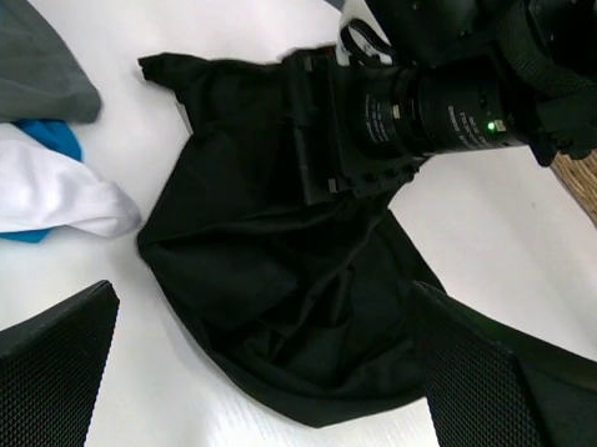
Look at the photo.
The axial distance from the jaws to the white cloth @ (16, 186) is 6.0 in.
The axial distance from the jaws to the t-shirt @ (266, 292) is 4.0 in.
The axial distance from the jaws to the grey garment @ (4, 61) is 10.7 in.
Relative to the gripper, the white cloth @ (16, 186) is on the left.
Relative to my fingers, the grey garment @ (4, 61) is on my left.
